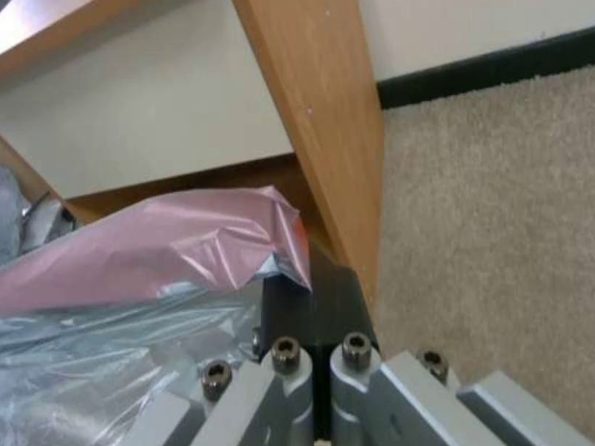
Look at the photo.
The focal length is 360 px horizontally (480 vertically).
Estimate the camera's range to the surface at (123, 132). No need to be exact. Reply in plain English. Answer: Close to 377 mm.
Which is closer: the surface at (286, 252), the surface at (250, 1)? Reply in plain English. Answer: The surface at (286, 252), it seems.
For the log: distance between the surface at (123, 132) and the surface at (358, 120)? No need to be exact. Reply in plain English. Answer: Around 314 mm, point to point.
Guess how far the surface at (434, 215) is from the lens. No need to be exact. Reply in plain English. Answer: Estimated at 586 mm.
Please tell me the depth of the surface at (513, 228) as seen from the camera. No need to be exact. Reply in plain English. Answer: Depth: 532 mm.
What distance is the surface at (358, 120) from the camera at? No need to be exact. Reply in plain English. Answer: Depth: 521 mm.
